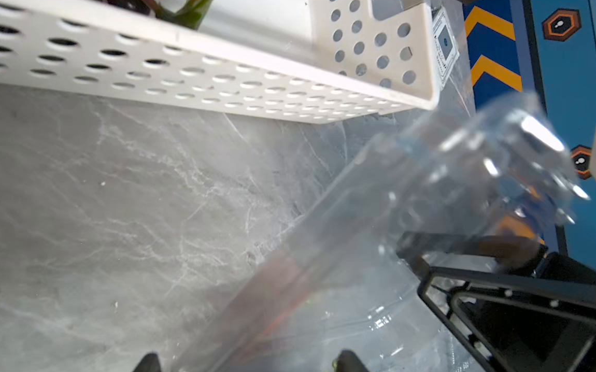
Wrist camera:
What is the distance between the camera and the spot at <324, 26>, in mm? 270
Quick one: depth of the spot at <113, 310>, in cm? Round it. 15
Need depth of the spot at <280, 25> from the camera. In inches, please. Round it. 10
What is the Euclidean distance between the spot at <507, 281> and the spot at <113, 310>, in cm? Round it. 17
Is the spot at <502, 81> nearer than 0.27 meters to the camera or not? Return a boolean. False
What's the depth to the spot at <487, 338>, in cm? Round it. 17
